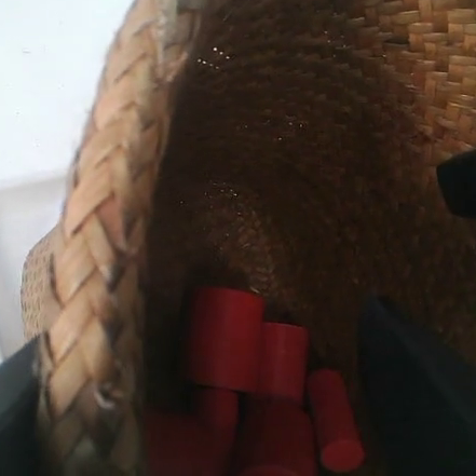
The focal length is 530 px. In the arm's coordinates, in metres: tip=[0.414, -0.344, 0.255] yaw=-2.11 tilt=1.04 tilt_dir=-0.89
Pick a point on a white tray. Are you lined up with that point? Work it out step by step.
White tray: pixel (3, 221)
Spot straight below the gripper: (9, 455)
Gap right in the picture ≈ -0.033 m
Gap up in the picture ≈ 0.132 m
Picture right, in the arm's axes = (cos(yaw), sin(yaw)) = (cos(-2.11), sin(-2.11)) = (-0.513, -0.858)
Picture up, in the arm's axes = (-sin(yaw), cos(yaw)) = (0.858, -0.513)
Move = gap right × picture right + gap up × picture up = -0.033 × (-0.513, -0.858) + 0.132 × (0.858, -0.513) = (0.130, -0.039) m
New position = tip + move = (0.414, -0.344) + (0.130, -0.039) = (0.544, -0.383) m
Length of the move = √(0.130² + (-0.039)²) = 0.136 m
Lined up (within 0.02 m)? 0.136 ≥ 0.02, so no
